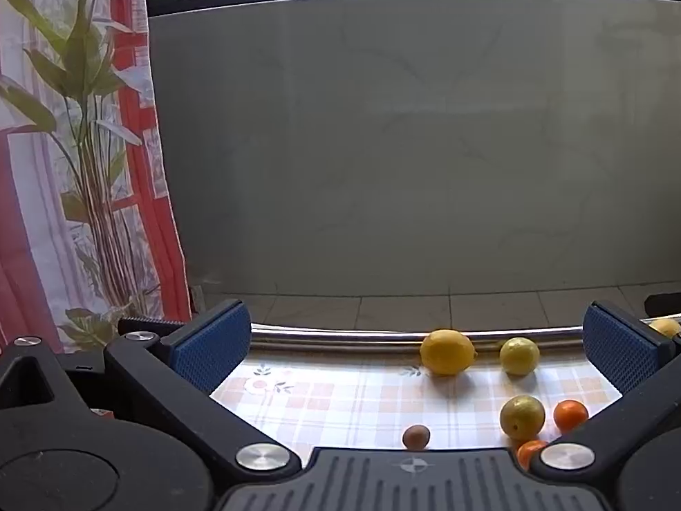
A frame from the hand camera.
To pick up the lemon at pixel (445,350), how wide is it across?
0.057 metres
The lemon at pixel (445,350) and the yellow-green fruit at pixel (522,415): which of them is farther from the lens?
The lemon
